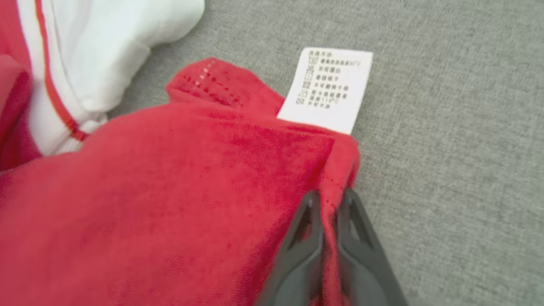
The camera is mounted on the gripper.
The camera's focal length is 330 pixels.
Looking at point (11, 182) and point (465, 271), the one further back is point (11, 182).
In camera coordinates, the white care label seen at (327, 89) has a depth of 0.111 m.
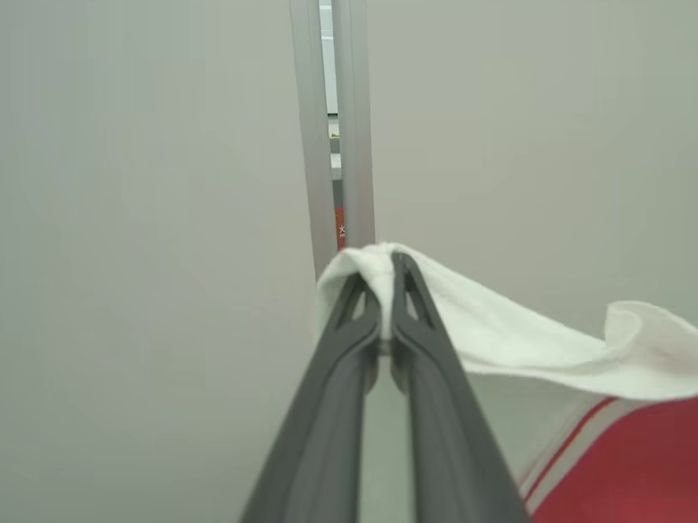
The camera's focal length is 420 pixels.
Looking at point (68, 53) and the metal strip seen at (353, 102), the one further back is the metal strip seen at (353, 102).
In camera coordinates, the pale wall seen at (35, 207) has a depth of 0.417 m.
